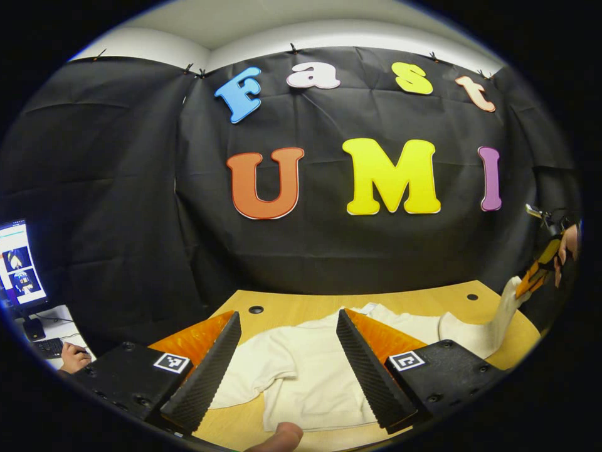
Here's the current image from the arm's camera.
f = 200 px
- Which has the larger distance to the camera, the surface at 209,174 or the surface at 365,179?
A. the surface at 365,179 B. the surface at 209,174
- B
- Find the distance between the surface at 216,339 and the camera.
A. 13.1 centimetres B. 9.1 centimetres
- B
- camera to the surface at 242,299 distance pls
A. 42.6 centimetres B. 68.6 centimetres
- B
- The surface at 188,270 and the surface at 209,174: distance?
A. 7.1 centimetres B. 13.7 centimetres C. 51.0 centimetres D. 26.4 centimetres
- C
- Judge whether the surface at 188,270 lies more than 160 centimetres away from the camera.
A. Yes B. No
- B
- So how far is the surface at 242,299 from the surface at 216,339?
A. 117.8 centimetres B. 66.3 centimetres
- B
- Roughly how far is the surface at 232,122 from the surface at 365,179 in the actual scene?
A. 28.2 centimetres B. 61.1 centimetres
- B
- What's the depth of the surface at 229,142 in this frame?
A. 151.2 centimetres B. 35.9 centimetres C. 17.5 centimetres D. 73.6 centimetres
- D
